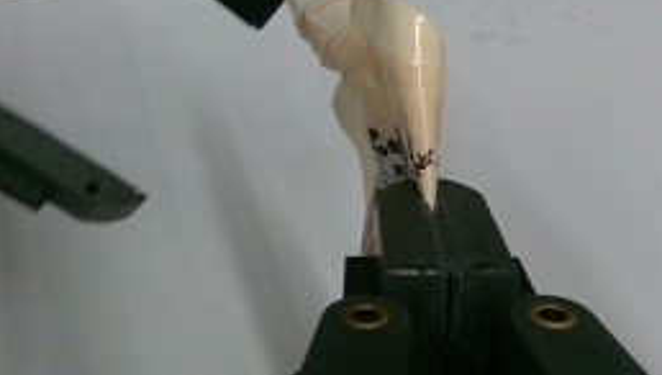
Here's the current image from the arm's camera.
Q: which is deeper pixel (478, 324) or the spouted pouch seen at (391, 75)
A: spouted pouch seen at (391, 75)
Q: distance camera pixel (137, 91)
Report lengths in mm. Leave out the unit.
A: 324
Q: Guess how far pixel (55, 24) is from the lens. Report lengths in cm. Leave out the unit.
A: 35.3
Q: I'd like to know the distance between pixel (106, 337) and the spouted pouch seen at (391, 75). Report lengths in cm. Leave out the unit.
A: 19.5
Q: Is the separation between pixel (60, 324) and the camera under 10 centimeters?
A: no
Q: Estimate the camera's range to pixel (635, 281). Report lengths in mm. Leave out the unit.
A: 261
